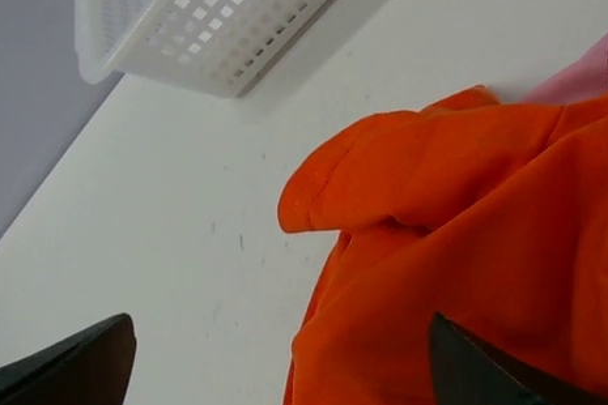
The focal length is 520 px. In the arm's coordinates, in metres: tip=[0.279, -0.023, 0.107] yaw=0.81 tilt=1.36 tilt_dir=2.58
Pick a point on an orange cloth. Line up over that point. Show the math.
Orange cloth: pixel (543, 225)
Spot straight below the gripper: (364, 353)
Gap right in the picture ~ 0.066 m
Gap up in the picture ~ 0.025 m
Picture right, in the arm's axes = (cos(yaw), sin(yaw)) = (cos(0.81), sin(0.81)) = (0.689, 0.724)
Picture up, in the arm's axes = (-sin(yaw), cos(yaw)) = (-0.724, 0.689)
Move = gap right * picture right + gap up * picture up = 0.066 * (0.689, 0.724) + 0.025 * (-0.724, 0.689) = (0.027, 0.065) m
Target = tip + move = (0.279, -0.023) + (0.027, 0.065) = (0.306, 0.042) m
Length of the move = sqrt(0.027**2 + 0.065**2) = 0.070 m
Lined up before the move (within 0.02 m)? 0.070 >= 0.02, so no
